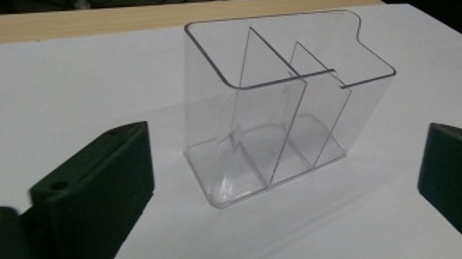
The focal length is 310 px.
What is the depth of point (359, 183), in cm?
24.2
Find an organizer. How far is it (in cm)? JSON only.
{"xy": [288, 80], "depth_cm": 14.6}
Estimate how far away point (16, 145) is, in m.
0.206
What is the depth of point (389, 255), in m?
0.203
